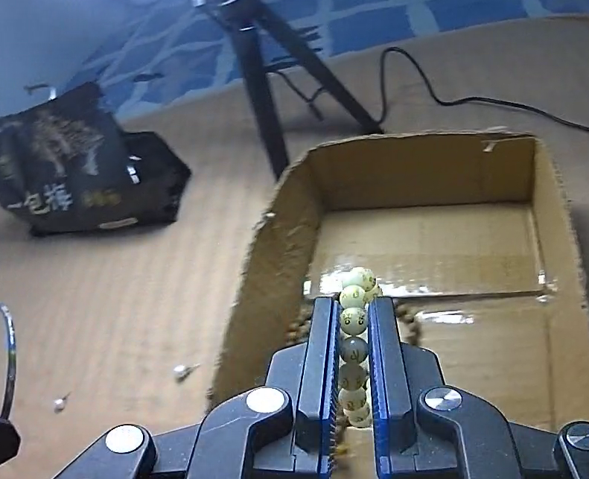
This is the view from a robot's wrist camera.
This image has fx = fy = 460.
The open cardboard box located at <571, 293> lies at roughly 0.20 meters from the camera.
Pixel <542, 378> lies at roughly 0.22 meters from the camera.
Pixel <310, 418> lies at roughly 0.08 meters from the camera.
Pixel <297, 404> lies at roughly 0.08 meters from the camera.
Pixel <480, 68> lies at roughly 0.41 meters from the camera.
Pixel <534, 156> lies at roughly 0.26 meters from the camera.
